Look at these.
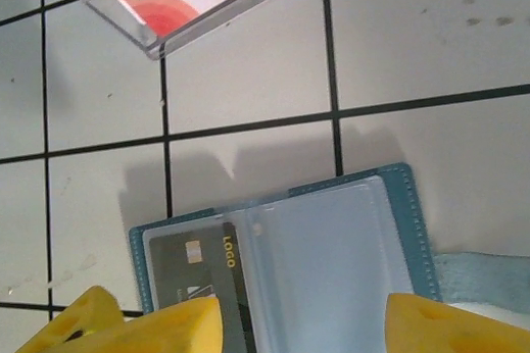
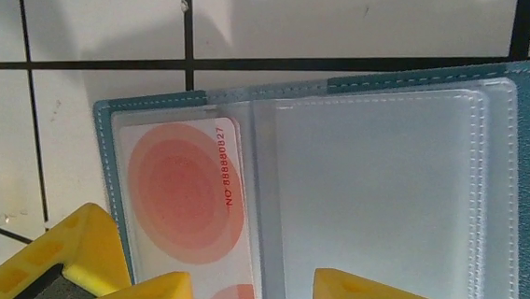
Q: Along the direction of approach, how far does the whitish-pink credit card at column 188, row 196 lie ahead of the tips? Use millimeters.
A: I'd say 49 millimeters.
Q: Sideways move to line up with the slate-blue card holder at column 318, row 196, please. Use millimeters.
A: Should be 22 millimeters to the right.
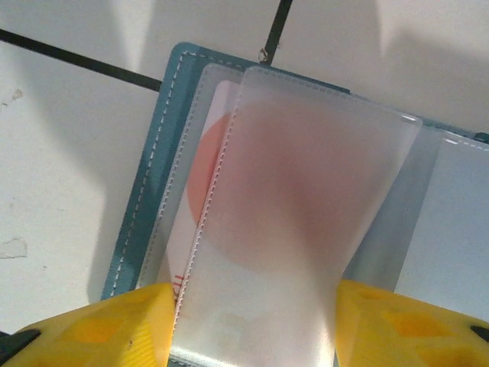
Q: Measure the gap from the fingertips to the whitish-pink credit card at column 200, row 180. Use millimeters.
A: About 40 millimeters.
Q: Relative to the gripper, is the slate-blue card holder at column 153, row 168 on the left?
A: yes
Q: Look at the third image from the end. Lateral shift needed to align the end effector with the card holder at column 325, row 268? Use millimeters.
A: I'd say 12 millimeters to the right.
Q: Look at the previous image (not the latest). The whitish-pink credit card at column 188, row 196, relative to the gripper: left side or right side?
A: Should be left.
